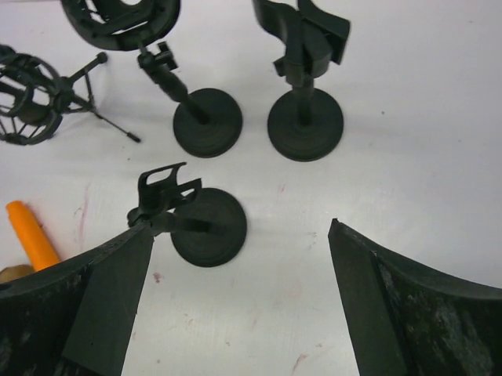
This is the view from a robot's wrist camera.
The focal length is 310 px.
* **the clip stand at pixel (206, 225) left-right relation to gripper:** left
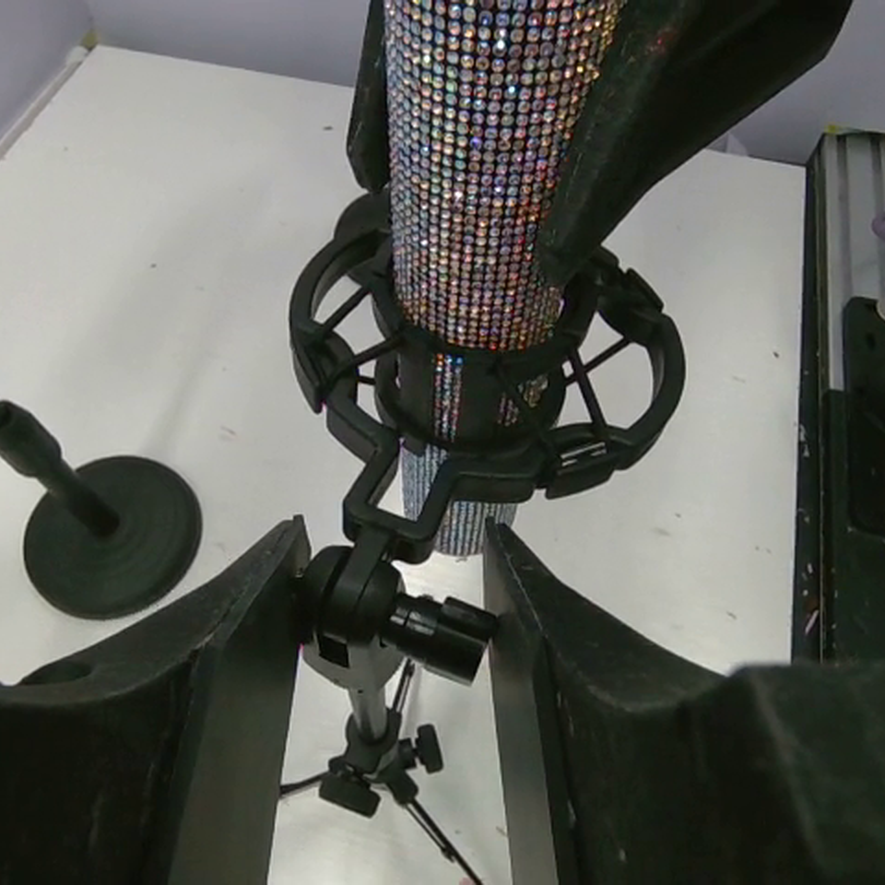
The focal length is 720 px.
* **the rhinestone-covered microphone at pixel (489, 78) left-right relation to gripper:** right
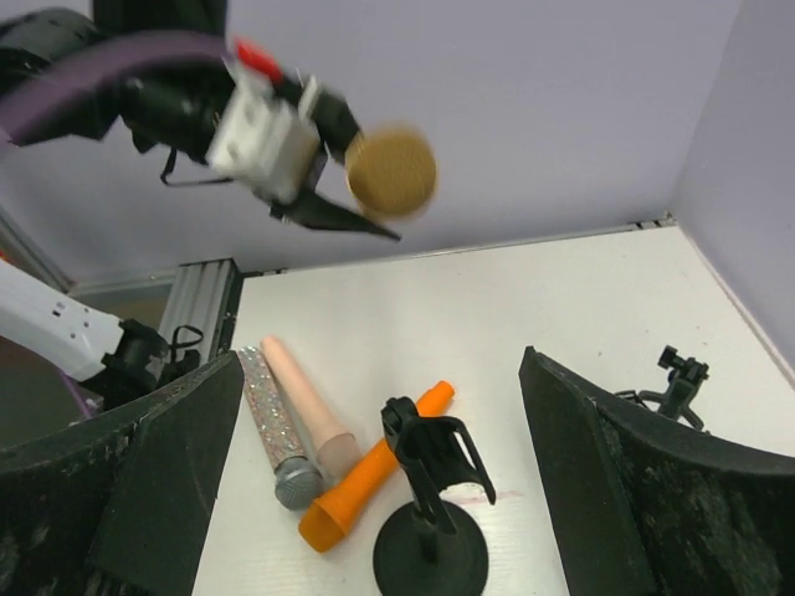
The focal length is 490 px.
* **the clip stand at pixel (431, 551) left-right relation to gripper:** right
